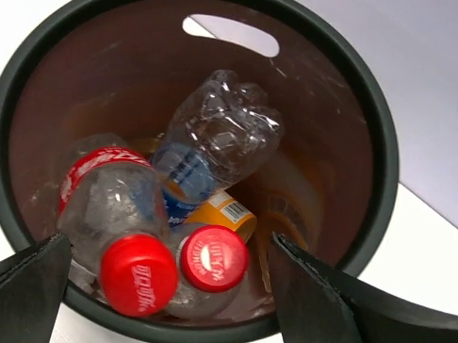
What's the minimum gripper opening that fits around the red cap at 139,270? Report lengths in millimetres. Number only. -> 29
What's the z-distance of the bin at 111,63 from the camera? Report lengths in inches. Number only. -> 8.5
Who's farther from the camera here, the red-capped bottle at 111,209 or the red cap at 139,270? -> red-capped bottle
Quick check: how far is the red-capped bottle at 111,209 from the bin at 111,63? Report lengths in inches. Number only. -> 4.0
